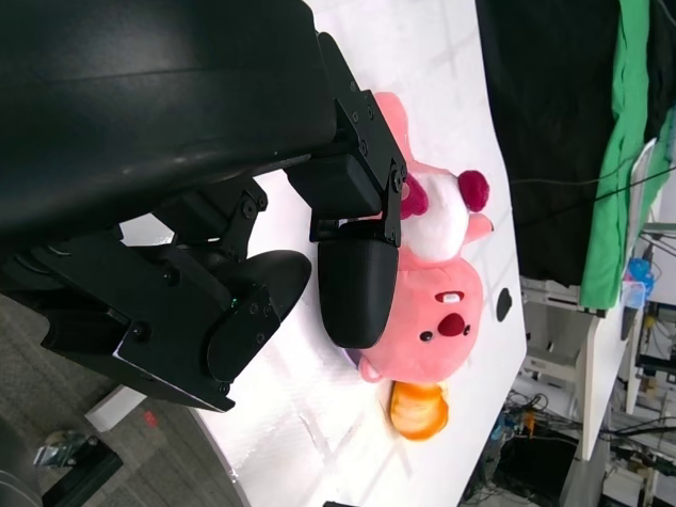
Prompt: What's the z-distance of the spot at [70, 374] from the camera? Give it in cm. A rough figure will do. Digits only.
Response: 94

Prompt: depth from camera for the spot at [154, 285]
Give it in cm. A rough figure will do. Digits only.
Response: 8

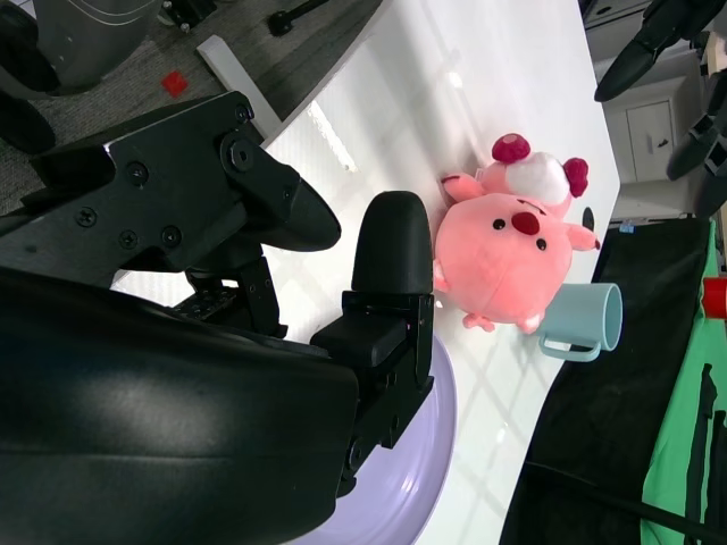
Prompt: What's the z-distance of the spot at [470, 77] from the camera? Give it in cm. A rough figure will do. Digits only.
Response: 47

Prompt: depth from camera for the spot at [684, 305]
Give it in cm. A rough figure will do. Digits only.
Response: 112

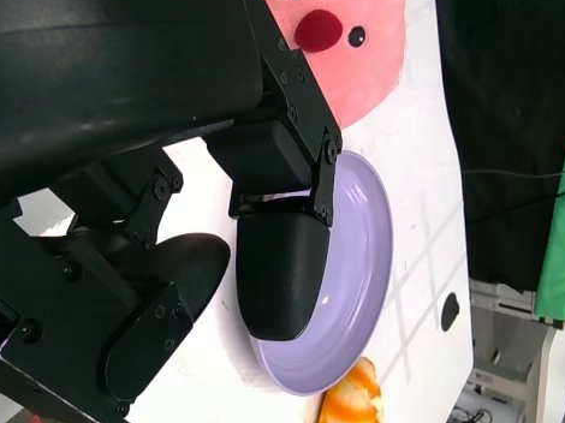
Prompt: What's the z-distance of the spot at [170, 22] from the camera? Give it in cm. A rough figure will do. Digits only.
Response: 7

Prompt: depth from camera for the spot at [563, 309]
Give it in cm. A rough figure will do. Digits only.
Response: 93

